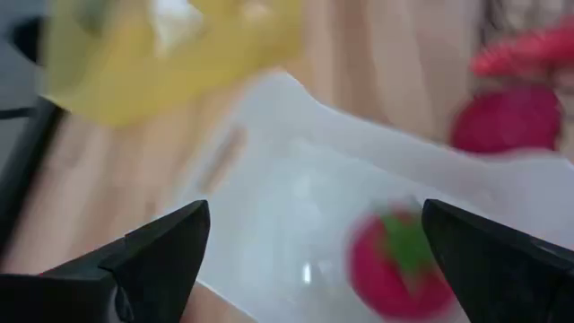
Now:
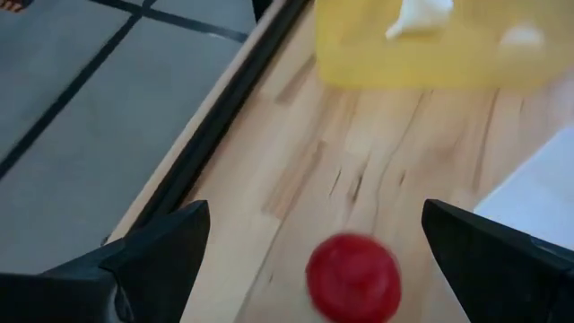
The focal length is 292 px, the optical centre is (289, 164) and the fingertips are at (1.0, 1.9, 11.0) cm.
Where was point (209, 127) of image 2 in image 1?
out of view
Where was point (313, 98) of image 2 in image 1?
[102, 148]
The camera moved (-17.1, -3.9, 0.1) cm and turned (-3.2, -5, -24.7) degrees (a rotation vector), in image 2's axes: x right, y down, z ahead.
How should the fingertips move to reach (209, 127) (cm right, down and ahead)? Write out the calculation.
Same point in image 1: out of view, so can't triangulate
Depth ≈ 29.5 cm
Right of the camera = (x - centre x) · depth / focal length = (209 - 289) · 29.5 / 292 = -8.1 cm
Down from the camera = (y - centre y) · depth / focal length = (127 - 164) · 29.5 / 292 = -3.7 cm
Offset = (right, down, depth) - fingertips = (-8.1, -3.7, 29.5) - (1.0, 1.9, 11.0) = (-9.1, -5.6, 18.5) cm
If I closed now, would that point be between the fingertips? no
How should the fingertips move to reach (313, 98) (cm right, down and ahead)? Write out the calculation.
Same point in image 1: (102, 148)
Lens distortion: small
Corrected for the turn = (102, 148) rotated by (3.2, 5, 24.7) degrees = (159, 64)
Disparity in x = 159 - 313 = -154 px
Pixels from centre = 159 - 289 = -130 px
Depth = (focal length · move right - pixels from centre · move ahead) / disparity = (292 · (-17.1) - (-130) · 0.1) / (-154) = (-4993.2 - (-13)) / (-154) = -4980.2 / (-154) = 32.3 cm
Right of the camera = (x - centre x) · depth / focal length = (313 - 289) · 32.3 / 292 = 2.7 cm
Down from the camera = (y - centre y) · depth / focal length = (98 - 164) · 32.3 / 292 = -7.3 cm
Offset = (right, down, depth) - fingertips = (2.7, -7.3, 32.3) - (1.0, 1.9, 11.0) = (1.7, -9.2, 21.3) cm
If I closed now, would that point be between the fingertips? no
